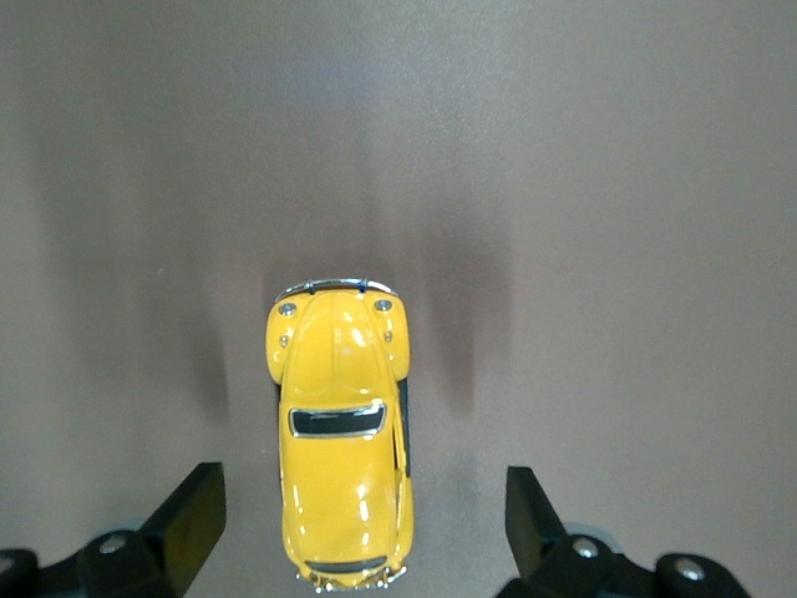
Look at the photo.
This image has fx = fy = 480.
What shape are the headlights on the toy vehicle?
Round
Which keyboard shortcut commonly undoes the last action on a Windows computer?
Ctrl+Z commonly undoes the last action.
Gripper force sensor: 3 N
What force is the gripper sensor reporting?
The gripper force sensor is reporting 3 N.
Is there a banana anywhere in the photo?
No, there is no banana in the photo.
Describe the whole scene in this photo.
A shiny yellow toy car with chrome bumpers sits on a plain gray surface, seen from above. Two black gripper fingers with visible screws reach in from the bottom left and bottom right. Soft, blurry shadows fall across the surface.
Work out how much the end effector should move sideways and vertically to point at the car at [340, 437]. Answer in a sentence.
Shift it 0.7 cm left and 2.2 cm up.
